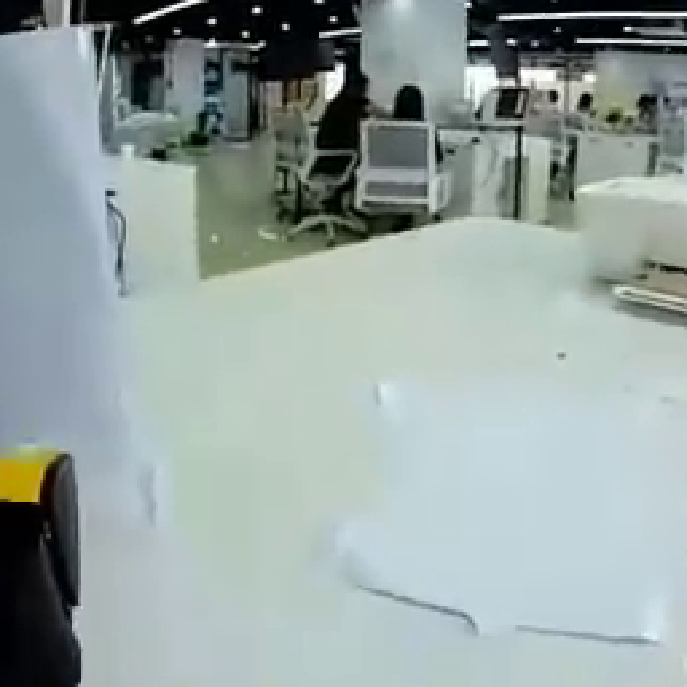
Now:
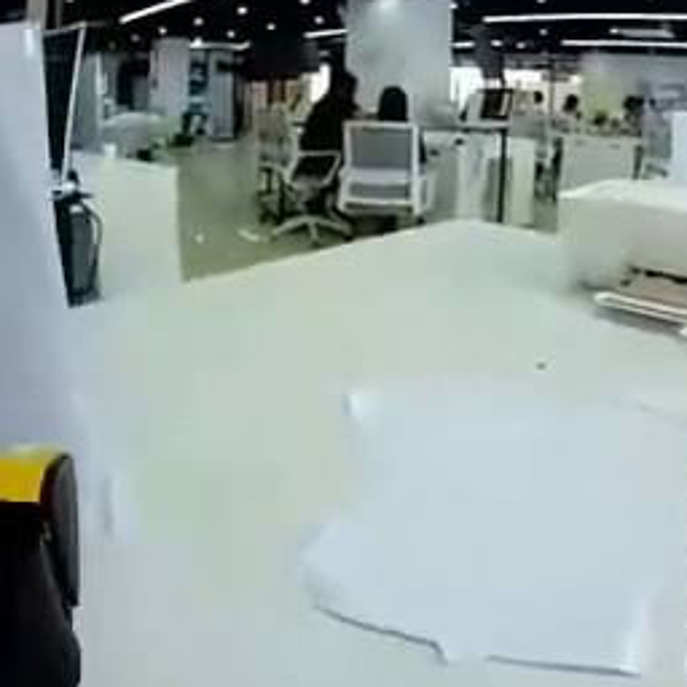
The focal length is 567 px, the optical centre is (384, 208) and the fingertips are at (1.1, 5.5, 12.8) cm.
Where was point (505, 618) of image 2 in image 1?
[532, 593]
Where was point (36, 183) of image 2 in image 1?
[87, 182]
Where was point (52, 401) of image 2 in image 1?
[98, 393]
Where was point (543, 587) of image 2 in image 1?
[567, 562]
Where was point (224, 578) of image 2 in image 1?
[261, 560]
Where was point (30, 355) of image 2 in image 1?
[78, 348]
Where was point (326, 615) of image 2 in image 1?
[362, 591]
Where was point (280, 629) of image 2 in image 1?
[316, 606]
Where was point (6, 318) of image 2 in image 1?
[54, 311]
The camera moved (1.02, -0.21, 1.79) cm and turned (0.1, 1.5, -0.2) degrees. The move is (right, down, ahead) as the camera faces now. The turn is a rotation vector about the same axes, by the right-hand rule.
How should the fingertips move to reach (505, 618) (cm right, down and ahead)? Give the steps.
Match in image 1: (532, 593)
Lens distortion: too large to triangulate
Depth ≈ 24.2 cm
Right of the camera ≈ 6.5 cm
Down from the camera ≈ 22.1 cm
Offset = (right, down, depth) - fingertips = (6.5, 22.1, 24.2) - (1.1, 5.5, 12.8) = (5.4, 16.6, 11.4) cm
Between the fingers? no
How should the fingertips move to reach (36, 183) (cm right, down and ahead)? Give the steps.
Match in image 1: (87, 182)
Lens distortion: too large to triangulate
Depth ≈ 22.1 cm
Right of the camera ≈ -15.7 cm
Down from the camera ≈ -1.1 cm
Offset = (right, down, depth) - fingertips = (-15.7, -1.1, 22.1) - (1.1, 5.5, 12.8) = (-16.8, -6.6, 9.3) cm
Between the fingers? no
